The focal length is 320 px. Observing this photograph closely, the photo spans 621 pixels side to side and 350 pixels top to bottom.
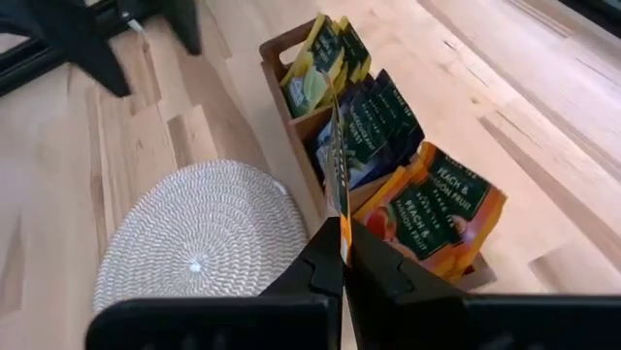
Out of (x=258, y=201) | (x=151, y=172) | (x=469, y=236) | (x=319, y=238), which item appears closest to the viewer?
(x=319, y=238)

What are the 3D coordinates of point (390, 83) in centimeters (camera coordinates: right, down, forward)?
(5.3, -6.4, 21.9)

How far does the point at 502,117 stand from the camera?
0.261 metres

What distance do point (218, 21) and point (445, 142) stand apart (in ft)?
1.103

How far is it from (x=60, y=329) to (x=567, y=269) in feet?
1.317

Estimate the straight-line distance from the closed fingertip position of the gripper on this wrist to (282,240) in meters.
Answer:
0.156

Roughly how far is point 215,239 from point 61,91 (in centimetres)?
36.3

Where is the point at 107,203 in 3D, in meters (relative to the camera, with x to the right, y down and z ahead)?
(-0.217, 0.029, 0.326)

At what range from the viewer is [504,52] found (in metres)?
0.288

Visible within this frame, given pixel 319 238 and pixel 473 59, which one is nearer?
pixel 319 238

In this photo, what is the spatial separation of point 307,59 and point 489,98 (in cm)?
16.1

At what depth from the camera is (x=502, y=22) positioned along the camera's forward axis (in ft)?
0.995

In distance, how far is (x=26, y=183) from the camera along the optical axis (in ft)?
1.219

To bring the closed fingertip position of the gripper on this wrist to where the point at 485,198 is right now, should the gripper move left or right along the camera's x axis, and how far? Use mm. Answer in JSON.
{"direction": "right", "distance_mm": 77}

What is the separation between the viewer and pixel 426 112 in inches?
11.06

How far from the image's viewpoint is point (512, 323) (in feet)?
0.116

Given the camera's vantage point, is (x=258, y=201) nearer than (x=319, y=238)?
No

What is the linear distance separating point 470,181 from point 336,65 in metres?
0.128

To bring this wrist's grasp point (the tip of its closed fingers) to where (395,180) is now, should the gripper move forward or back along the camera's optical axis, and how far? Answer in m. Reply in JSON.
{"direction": "forward", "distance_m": 0.092}

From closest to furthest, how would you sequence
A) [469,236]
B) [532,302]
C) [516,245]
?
[532,302], [469,236], [516,245]

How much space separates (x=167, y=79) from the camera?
15.49 inches

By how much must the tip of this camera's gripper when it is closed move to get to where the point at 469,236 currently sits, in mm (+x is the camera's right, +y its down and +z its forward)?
(72, 14, 57)

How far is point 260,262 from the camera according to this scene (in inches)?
9.98

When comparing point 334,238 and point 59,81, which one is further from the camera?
point 59,81

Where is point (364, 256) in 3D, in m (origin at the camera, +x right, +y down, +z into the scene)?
(0.012, 0.019, 0.076)

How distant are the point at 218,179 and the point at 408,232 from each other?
0.610 ft

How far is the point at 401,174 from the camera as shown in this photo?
19.8 centimetres
